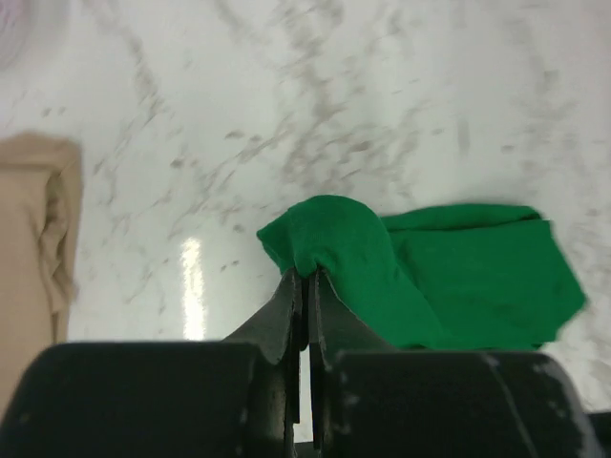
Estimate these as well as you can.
The distance between the lens and the spot at (x=233, y=242) is 36.4 centimeters.
Straight-line distance, the spot at (x=438, y=281) to the spot at (x=233, y=242): 20.6 centimeters.
The distance from the spot at (x=218, y=132) to the spot at (x=307, y=52) is 12.3 centimeters.
Relative to the camera, the spot at (x=232, y=320) sits at a depth of 36.3 centimeters.
The spot at (x=251, y=258) is at a depth of 36.7 centimeters.
